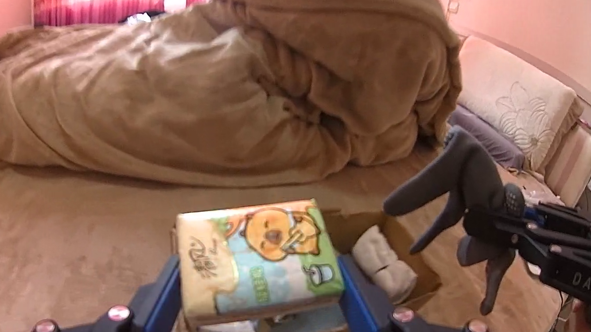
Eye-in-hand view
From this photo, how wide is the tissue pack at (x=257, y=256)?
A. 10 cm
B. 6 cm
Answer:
B. 6 cm
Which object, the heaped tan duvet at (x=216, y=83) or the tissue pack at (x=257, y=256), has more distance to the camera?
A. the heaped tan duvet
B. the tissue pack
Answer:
A. the heaped tan duvet
